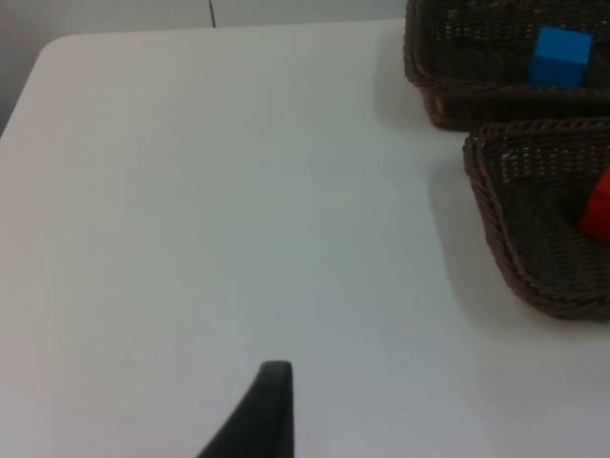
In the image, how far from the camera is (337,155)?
0.59 m

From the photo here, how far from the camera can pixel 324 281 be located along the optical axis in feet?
1.60

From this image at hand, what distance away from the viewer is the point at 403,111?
2.072ft

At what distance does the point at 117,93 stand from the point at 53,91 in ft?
0.24

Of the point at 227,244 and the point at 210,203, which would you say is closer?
the point at 227,244

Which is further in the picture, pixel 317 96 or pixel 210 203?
pixel 317 96

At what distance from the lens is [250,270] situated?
1.633 ft

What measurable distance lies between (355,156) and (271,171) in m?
0.09

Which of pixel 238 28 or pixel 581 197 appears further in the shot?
pixel 238 28

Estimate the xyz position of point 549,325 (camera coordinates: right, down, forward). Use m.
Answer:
(0.186, 0.066, 0.454)

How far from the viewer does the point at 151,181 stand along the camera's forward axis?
57.0 cm

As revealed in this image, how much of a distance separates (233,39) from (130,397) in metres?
0.48

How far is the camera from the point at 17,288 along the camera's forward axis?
1.607 feet

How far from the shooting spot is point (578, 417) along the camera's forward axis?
1.334ft

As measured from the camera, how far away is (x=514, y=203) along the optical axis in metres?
0.52

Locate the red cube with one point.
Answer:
[598, 213]

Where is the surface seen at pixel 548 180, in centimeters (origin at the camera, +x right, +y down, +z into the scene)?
(21.6, -5.3, 53.2)

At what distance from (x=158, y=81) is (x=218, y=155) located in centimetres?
15.2
